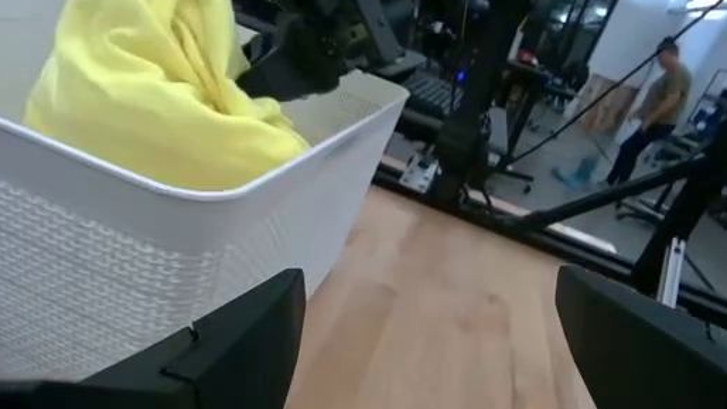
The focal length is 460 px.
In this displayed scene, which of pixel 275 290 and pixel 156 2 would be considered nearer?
pixel 275 290

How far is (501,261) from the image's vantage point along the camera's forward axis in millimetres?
697

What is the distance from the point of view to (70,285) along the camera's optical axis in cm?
19.1

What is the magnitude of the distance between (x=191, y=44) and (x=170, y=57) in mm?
19

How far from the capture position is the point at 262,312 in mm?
82

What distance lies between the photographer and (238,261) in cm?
20.8

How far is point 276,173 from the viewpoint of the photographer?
7.86 inches

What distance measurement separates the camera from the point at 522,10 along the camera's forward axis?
0.63 meters

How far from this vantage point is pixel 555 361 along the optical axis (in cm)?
51.2

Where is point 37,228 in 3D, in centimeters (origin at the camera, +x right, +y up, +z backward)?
(-12.7, -0.9, -18.3)

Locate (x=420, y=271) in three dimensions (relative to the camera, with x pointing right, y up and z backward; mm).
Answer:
(76, -87, -602)

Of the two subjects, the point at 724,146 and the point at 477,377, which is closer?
the point at 477,377

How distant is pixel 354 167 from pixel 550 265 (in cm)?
50.2

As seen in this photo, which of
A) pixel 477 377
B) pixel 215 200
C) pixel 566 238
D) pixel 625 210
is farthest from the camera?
pixel 625 210

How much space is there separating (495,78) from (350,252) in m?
0.36

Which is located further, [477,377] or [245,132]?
[477,377]

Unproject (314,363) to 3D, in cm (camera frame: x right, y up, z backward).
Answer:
(-4.3, -14.1, -41.0)

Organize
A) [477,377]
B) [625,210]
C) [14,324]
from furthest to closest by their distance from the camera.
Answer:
[625,210] → [477,377] → [14,324]

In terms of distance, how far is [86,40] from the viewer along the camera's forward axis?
0.822 feet

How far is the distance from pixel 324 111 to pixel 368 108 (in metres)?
0.05

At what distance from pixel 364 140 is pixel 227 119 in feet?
0.40

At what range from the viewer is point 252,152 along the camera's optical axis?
272 mm

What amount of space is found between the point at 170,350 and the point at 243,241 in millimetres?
135
